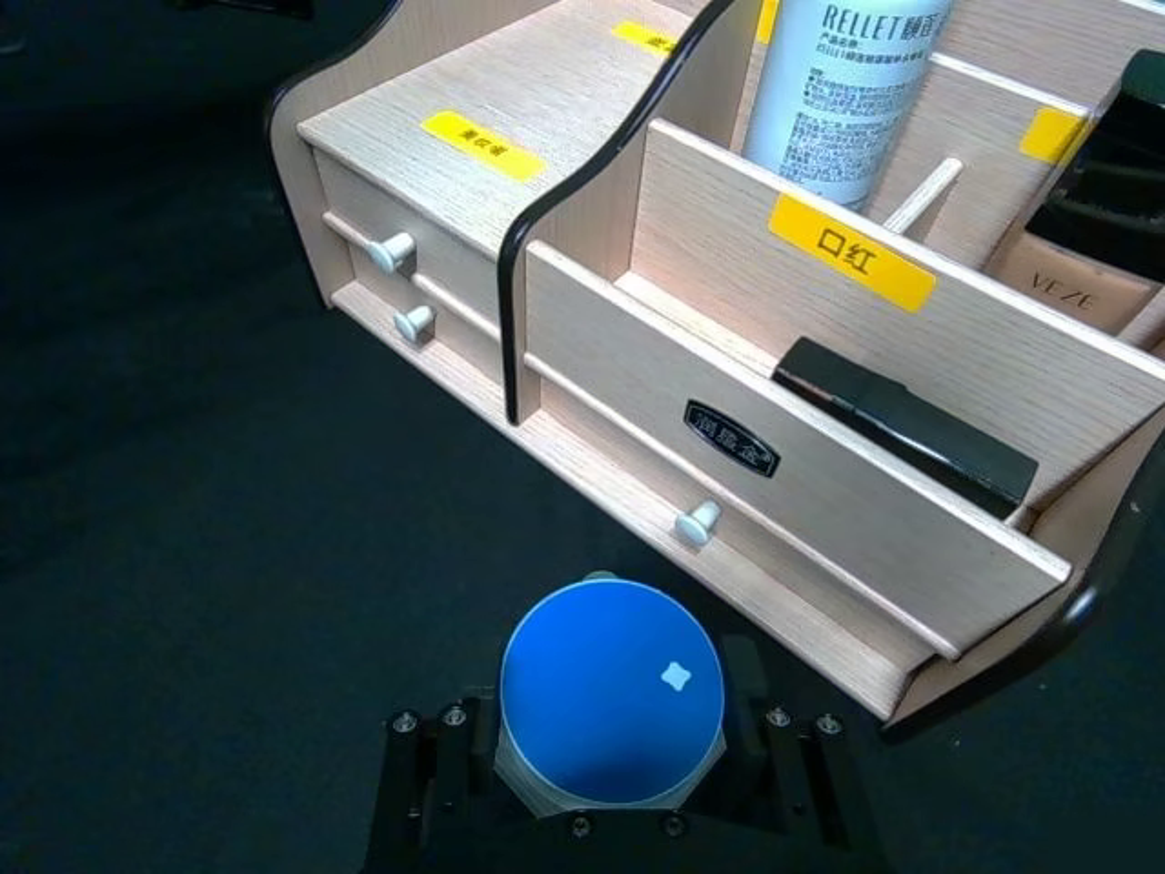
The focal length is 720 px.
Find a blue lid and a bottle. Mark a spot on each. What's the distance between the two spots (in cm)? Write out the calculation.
Blue lid: at (612, 683), depth ≈ 17.0 cm
Bottle: at (843, 73), depth ≈ 18.8 cm
Gap in the image plane ≈ 16.7 cm
Depth gap = 18.8 − 17.0 = 1.8 cm
Distance = √(gap in the image plane² + depth gap²) = √(16.7² + 1.8²) = 16.8 cm
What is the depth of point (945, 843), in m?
0.204
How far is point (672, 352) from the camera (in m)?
0.191
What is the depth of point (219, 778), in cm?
20.5
